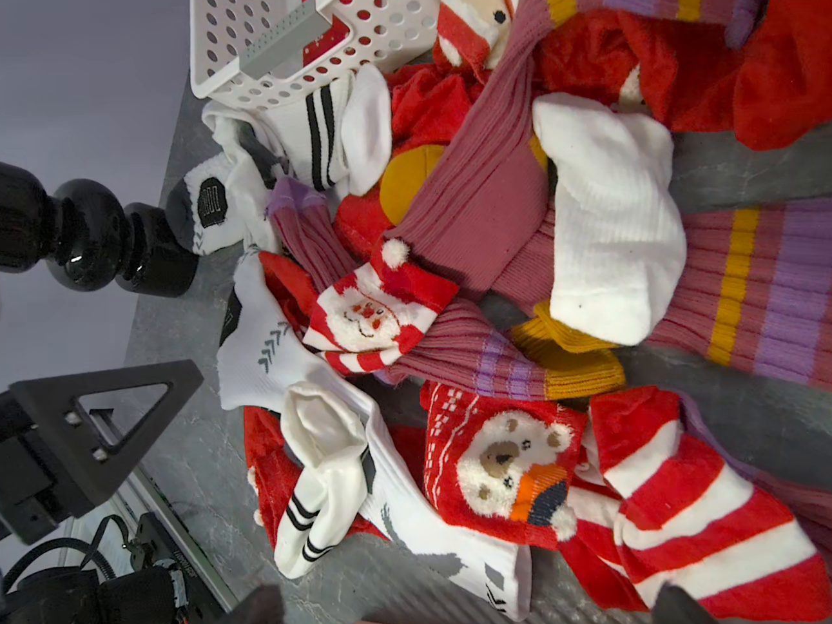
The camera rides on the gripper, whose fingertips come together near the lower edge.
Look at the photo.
For the next grasp on the white sock at <621, 248>, shift left or shift right?
=> right
Estimate depth: the white sock at <621, 248>.
=> 8.2 inches
In the camera on the hand, the white sock at <621, 248> is how much up or down from the gripper center line?
=> up: 1.7 inches
